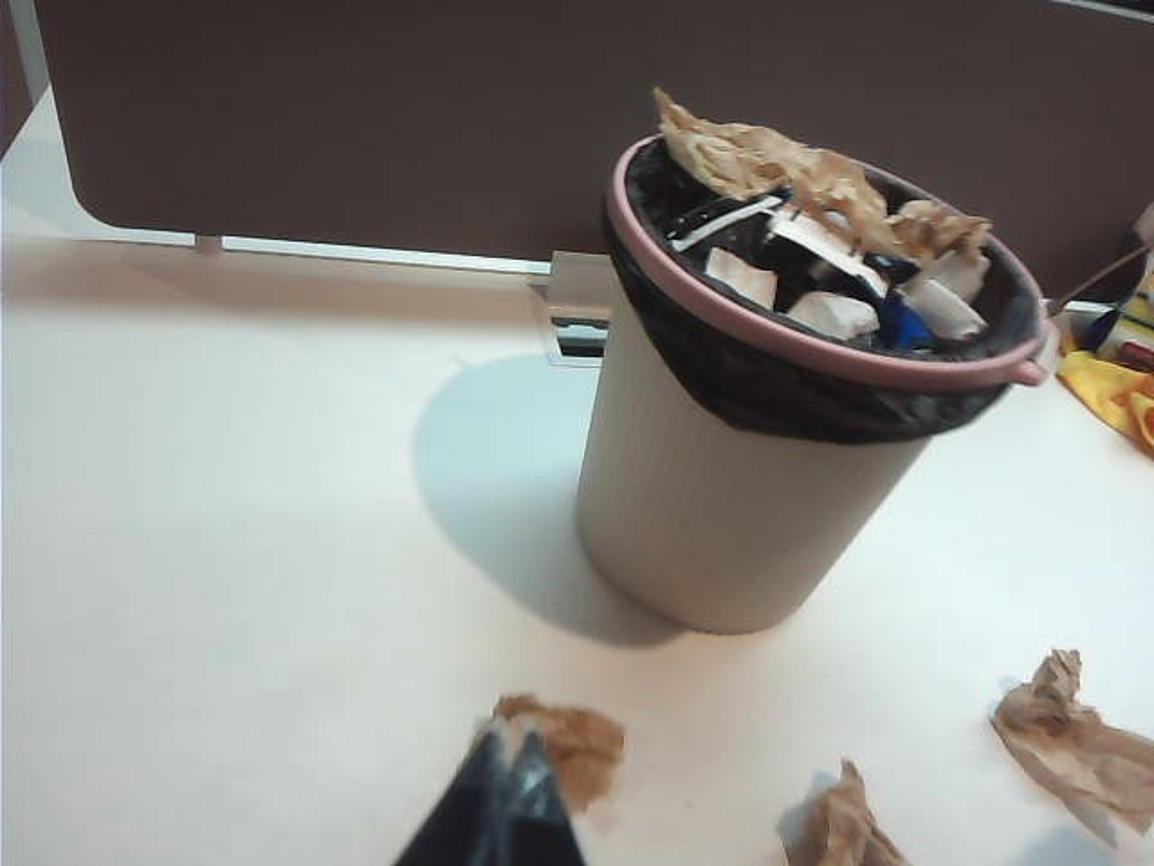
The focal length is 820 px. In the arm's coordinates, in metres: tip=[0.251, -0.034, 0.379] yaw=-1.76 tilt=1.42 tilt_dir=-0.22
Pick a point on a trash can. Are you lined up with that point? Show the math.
Trash can: at (740, 486)
Where the gripper would land if lowered straight down: below the image
Offset right in the image ≈ 0.132 m
Offset up in the image ≈ 0.294 m
Image right, in the arm's axes = (cos(yaw), sin(yaw)) = (cos(-1.76), sin(-1.76)) = (-0.188, -0.982)
Image up, in the arm's axes = (-sin(yaw), cos(yaw)) = (0.982, -0.188)
Move = offset right * image right + offset up * image up = 0.132 * (-0.188, -0.982) + 0.294 * (0.982, -0.188) = (0.264, -0.185) m
New position = tip + move = (0.251, -0.034) + (0.264, -0.185) = (0.515, -0.219) m
Distance to move = sqrt(0.264^2 + (-0.185)^2) = 0.322 m
Lined up (within 0.02 m)? 0.322 >= 0.02, so no
